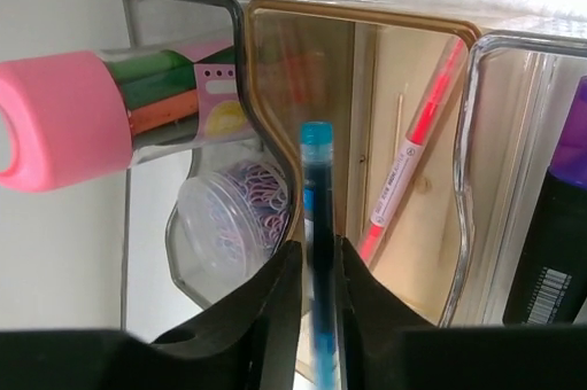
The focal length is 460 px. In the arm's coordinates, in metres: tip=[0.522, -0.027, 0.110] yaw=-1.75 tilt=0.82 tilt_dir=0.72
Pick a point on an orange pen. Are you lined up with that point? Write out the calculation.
Orange pen: pixel (407, 157)
Going straight down, the gripper lands at: (432, 180)
Offset right in the picture ≈ -0.012 m
Offset up in the picture ≈ 0.008 m
Picture right, in the arm's axes = (cos(yaw), sin(yaw)) = (cos(-1.75), sin(-1.75)) = (-0.178, -0.984)
Picture up, in the arm's axes = (-sin(yaw), cos(yaw)) = (0.984, -0.178)
Move = offset right × picture right + offset up × picture up = -0.012 × (-0.178, -0.984) + 0.008 × (0.984, -0.178) = (0.010, 0.010) m
New position = tip + move = (0.522, -0.027) + (0.010, 0.010) = (0.532, -0.017) m
Distance to move = √(0.010² + 0.010²) = 0.014 m
Lined up (within 0.02 m)? 0.014 < 0.02, so yes
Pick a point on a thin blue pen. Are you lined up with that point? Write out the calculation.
Thin blue pen: pixel (318, 186)
Going straight down, the gripper lands at: (432, 180)
Offset right in the picture ≈ 0.008 m, ignoring height (the point only appears left of the landing spot because of the viewpoint)
Offset up in the picture ≈ 0.026 m
Picture right, in the arm's axes = (cos(yaw), sin(yaw)) = (cos(-1.75), sin(-1.75)) = (-0.178, -0.984)
Picture up, in the arm's axes = (-sin(yaw), cos(yaw)) = (0.984, -0.178)
Move = offset right × picture right + offset up × picture up = 0.008 × (-0.178, -0.984) + 0.026 × (0.984, -0.178) = (0.024, -0.013) m
New position = tip + move = (0.522, -0.027) + (0.024, -0.013) = (0.546, -0.040) m
Distance to move = √(0.024² + (-0.013)²) = 0.027 m
Lined up (within 0.02 m)? 0.027 ≥ 0.02, so no
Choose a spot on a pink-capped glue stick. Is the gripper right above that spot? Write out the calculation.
Pink-capped glue stick: pixel (45, 123)
Going straight down, the gripper lands at: (432, 180)
Offset right in the picture ≈ -0.061 m
Offset up in the picture ≈ 0.043 m
Picture right, in the arm's axes = (cos(yaw), sin(yaw)) = (cos(-1.75), sin(-1.75)) = (-0.178, -0.984)
Picture up, in the arm's axes = (-sin(yaw), cos(yaw)) = (0.984, -0.178)
Move = offset right × picture right + offset up × picture up = -0.061 × (-0.178, -0.984) + 0.043 × (0.984, -0.178) = (0.053, 0.052) m
New position = tip + move = (0.522, -0.027) + (0.053, 0.052) = (0.575, 0.025) m
Distance to move = √(0.053² + 0.052²) = 0.074 m
Lined up (within 0.02 m)? 0.074 ≥ 0.02, so no
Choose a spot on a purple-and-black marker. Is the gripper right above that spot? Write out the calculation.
Purple-and-black marker: pixel (585, 197)
Going straight down, the gripper lands at: (432, 180)
Offset right in the picture ≈ 0.064 m
Offset up in the picture ≈ 0.015 m, ignoring height (the point only appears below the landing spot because of the viewpoint)
Picture right, in the arm's axes = (cos(yaw), sin(yaw)) = (cos(-1.75), sin(-1.75)) = (-0.178, -0.984)
Picture up, in the arm's axes = (-sin(yaw), cos(yaw)) = (0.984, -0.178)
Move = offset right × picture right + offset up × picture up = 0.064 × (-0.178, -0.984) + 0.015 × (0.984, -0.178) = (0.003, -0.066) m
New position = tip + move = (0.522, -0.027) + (0.003, -0.066) = (0.525, -0.093) m
Distance to move = √(0.003² + (-0.066)²) = 0.066 m
Lined up (within 0.02 m)? 0.066 ≥ 0.02, so no
